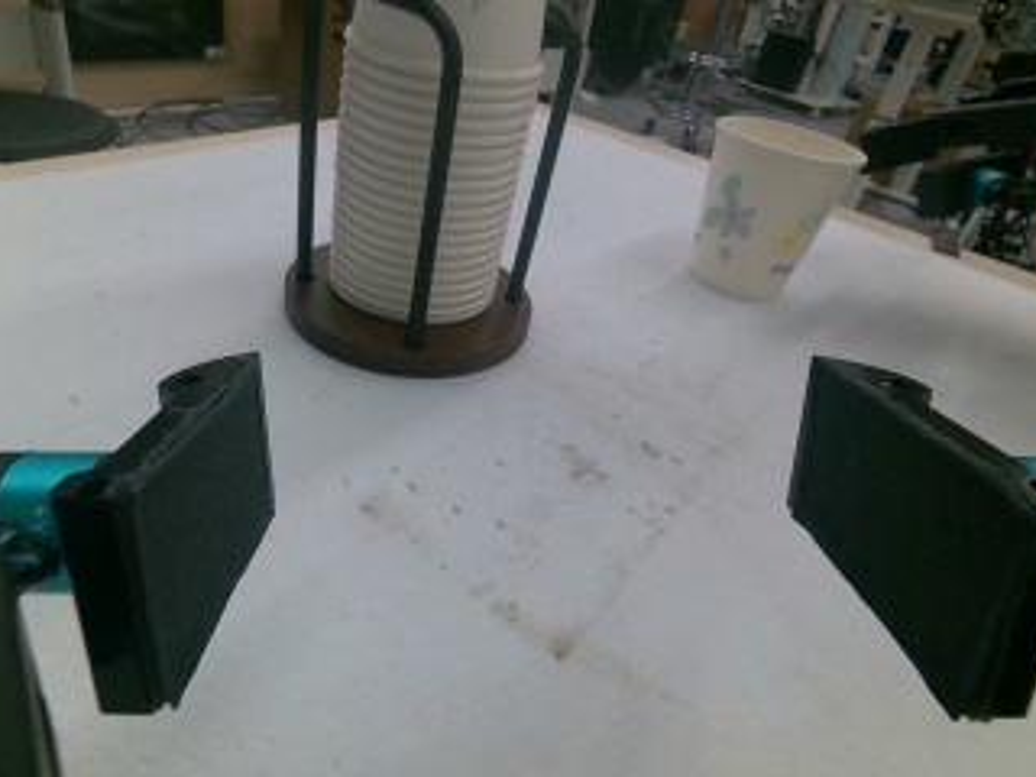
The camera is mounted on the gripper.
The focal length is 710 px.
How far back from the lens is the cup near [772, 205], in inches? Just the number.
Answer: 13.7
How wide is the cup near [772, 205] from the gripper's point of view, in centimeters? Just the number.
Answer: 5.9
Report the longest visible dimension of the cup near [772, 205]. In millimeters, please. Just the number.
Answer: 97
